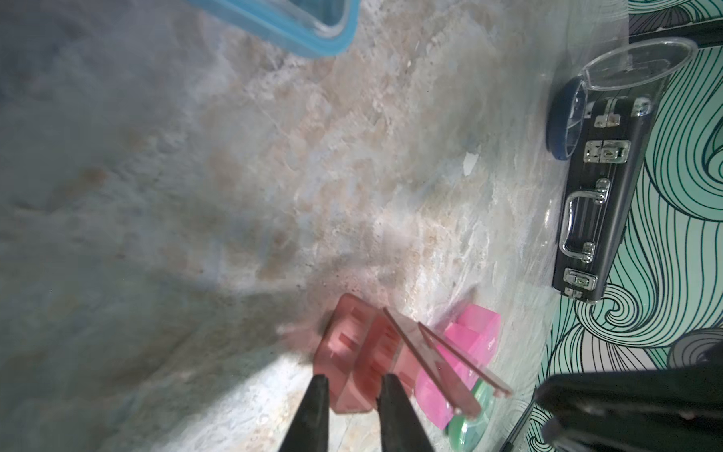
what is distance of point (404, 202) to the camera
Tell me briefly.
The picture puts point (404, 202) at a depth of 13.6 cm.
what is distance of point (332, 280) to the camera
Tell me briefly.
The picture puts point (332, 280) at a depth of 11.3 cm.
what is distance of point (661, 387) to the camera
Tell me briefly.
The picture puts point (661, 387) at a depth of 8.3 cm.
